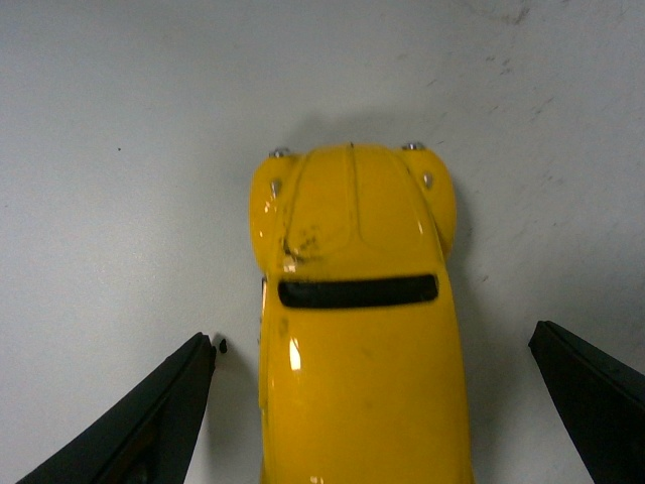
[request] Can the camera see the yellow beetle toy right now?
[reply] yes
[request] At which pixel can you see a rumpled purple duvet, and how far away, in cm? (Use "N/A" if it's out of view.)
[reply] N/A
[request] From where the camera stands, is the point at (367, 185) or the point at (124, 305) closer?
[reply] the point at (367, 185)
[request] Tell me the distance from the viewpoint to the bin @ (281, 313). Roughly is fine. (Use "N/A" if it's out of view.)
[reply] N/A
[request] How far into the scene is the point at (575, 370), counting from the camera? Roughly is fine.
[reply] 8 cm
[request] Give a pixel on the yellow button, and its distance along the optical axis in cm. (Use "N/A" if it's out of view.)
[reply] N/A
